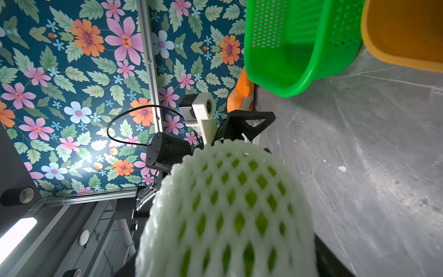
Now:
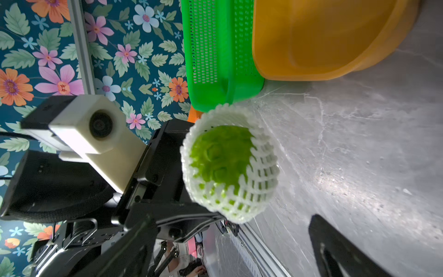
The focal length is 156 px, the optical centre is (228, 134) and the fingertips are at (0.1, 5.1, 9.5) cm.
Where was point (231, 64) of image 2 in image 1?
[324, 32]
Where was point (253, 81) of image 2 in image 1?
[344, 56]
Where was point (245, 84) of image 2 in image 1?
[334, 60]
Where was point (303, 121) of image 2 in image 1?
[414, 126]
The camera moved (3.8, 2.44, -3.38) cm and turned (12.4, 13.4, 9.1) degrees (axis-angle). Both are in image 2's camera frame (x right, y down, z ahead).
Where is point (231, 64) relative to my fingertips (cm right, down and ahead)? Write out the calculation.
Same point in image 1: (324, 32)
Lens distortion: small
Without the rotation = (324, 32) rotated by (-12.4, -13.4, -9.1) degrees = (261, 73)
Parallax in x = 261 - 231 = 30 px
Pixels from centre = 261 - 228 = 33 px
Depth = (focal length · move right - pixels from centre · move ahead) / parallax = (156 · 3.8 - 33 · (-3.38)) / 30 = (592.8 - (-111.54)) / 30 = 704.34 / 30 = 23.5 cm
Right of the camera ≈ 0.5 cm
Down from the camera ≈ -10.0 cm
From the fingertips = (right, down, depth) - fingertips = (0.5, -10.0, 23.5) - (0.1, 5.1, 9.5) = (0.4, -15.1, 14.0) cm
Between the fingers? no
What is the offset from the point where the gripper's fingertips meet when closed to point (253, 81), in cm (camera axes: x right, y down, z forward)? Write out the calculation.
Same point in image 1: (344, 56)
Lens distortion: small
Without the rotation = (344, 56) rotated by (-12.4, -13.4, -9.1) degrees = (280, 90)
Parallax in x = 280 - 253 = 27 px
Pixels from centre = 280 - 228 = 52 px
Depth = (focal length · move right - pixels from centre · move ahead) / parallax = (156 · 3.8 - 52 · (-3.38)) / 27 = (592.8 - (-175.76)) / 27 = 768.56 / 27 = 28.5 cm
Right of the camera ≈ 4.6 cm
Down from the camera ≈ -9.2 cm
From the fingertips = (right, down, depth) - fingertips = (4.6, -9.2, 28.5) - (0.1, 5.1, 9.5) = (4.5, -14.3, 19.0) cm
Between the fingers? no
